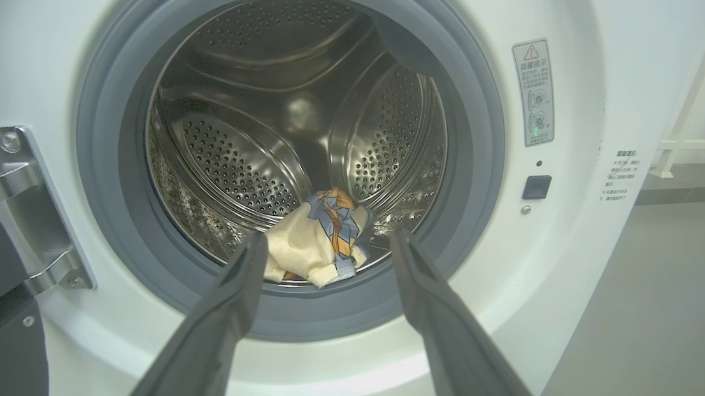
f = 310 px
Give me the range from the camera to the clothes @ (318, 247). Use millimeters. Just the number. 385
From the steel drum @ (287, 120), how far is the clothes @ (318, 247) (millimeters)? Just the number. 264
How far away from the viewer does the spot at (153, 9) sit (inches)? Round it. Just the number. 7
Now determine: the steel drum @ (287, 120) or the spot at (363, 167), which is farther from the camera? spot at (363, 167)
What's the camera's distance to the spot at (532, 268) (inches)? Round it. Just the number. 12
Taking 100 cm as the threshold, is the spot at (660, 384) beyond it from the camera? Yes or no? No.
